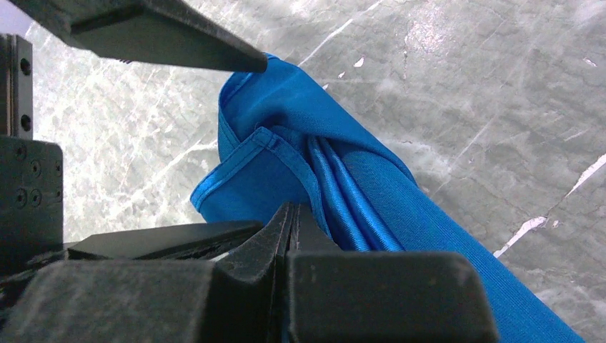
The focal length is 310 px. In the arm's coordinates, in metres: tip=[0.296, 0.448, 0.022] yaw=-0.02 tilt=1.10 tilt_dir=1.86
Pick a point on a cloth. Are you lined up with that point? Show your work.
Cloth: at (301, 156)
Spot straight below the gripper: (309, 209)
Offset right in the picture ≈ 0.007 m, after correcting for the viewing angle (in raw pixels, the point is left of the landing spot)
Offset up in the picture ≈ 0.024 m
Picture right, in the arm's axes = (cos(yaw), sin(yaw)) = (cos(-0.02), sin(-0.02)) = (1.000, -0.020)
Picture up, in the arm's axes = (-sin(yaw), cos(yaw)) = (0.020, 1.000)
Move = offset right · picture right + offset up · picture up = 0.007 · (1.000, -0.020) + 0.024 · (0.020, 1.000) = (0.007, 0.024) m
Goal = tip + move = (0.296, 0.448) + (0.007, 0.024) = (0.303, 0.472) m
Distance to move = √(0.007² + 0.024²) = 0.025 m
Lined up (within 0.02 m)? 0.025 ≥ 0.02, so no
